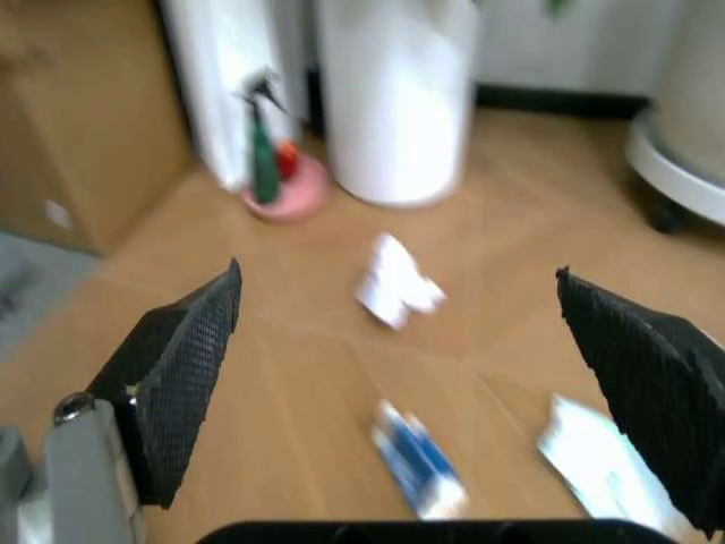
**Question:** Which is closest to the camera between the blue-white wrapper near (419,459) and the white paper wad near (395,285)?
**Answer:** The blue-white wrapper.

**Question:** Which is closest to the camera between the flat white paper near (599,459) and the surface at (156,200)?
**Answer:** The flat white paper near (599,459).

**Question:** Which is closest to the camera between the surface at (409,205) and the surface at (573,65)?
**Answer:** The surface at (409,205).

